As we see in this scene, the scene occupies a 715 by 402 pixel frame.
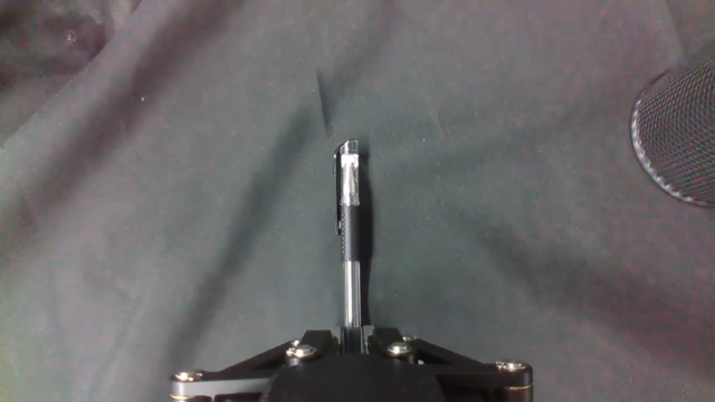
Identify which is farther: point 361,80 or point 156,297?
point 361,80

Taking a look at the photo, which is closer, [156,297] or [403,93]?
[156,297]

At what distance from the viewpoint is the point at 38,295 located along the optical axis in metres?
0.268

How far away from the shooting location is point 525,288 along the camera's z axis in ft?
0.882

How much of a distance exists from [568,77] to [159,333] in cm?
26.6

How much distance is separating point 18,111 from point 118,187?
0.240 feet

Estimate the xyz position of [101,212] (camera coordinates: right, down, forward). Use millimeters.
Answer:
(-141, 9, 276)

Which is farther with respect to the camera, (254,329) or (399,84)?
(399,84)

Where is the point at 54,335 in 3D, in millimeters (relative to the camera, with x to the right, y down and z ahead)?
(-160, 73, 265)

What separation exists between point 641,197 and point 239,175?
0.726 ft

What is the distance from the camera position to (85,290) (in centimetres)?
26.9

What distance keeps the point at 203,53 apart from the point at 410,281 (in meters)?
0.175

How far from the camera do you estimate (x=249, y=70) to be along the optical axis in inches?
11.49

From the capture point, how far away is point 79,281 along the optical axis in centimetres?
27.0

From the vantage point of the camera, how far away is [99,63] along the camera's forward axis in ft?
0.931

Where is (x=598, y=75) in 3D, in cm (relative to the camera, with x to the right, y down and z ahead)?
(13.6, -6.9, 29.1)

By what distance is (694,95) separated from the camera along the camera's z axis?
23.2 centimetres

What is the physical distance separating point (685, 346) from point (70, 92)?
1.163ft

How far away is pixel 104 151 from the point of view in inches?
11.01

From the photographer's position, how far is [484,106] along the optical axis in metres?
0.288

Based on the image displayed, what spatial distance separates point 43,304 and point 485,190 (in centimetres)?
24.4
